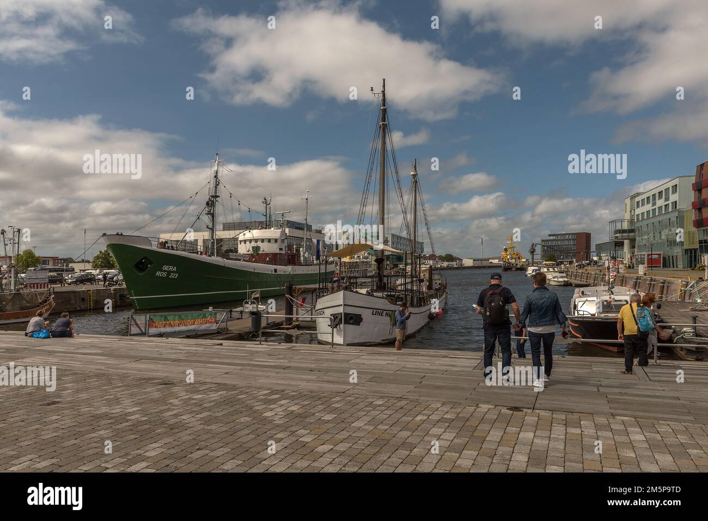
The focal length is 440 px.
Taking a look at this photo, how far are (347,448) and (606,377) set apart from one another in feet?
18.8

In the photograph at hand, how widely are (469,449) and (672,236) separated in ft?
262

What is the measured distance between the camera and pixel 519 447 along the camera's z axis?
482cm

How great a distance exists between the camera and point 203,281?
43.7 meters

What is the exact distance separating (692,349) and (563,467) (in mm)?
14747

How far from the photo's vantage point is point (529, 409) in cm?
627

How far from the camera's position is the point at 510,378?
791 cm

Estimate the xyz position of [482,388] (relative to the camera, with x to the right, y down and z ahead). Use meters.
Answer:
(2.19, 2.19, 7.46)

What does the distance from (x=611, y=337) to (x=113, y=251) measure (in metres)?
37.1

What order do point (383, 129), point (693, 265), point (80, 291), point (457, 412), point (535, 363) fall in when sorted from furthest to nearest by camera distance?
1. point (693, 265)
2. point (80, 291)
3. point (383, 129)
4. point (535, 363)
5. point (457, 412)

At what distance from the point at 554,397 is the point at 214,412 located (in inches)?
205

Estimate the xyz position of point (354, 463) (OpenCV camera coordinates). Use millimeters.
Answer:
(3, 2090, 4500)

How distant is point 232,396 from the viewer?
7371 mm

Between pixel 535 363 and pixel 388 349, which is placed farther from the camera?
pixel 388 349

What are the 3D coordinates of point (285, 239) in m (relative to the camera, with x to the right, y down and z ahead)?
(-9.61, -2.89, 61.03)

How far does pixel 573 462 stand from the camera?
14.4 ft

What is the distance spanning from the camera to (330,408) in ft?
21.5

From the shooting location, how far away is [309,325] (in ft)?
87.2

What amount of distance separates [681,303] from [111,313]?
1804 inches

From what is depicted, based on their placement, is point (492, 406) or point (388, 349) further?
point (388, 349)

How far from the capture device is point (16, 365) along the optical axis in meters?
10.2

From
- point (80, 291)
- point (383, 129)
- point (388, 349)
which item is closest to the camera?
point (388, 349)
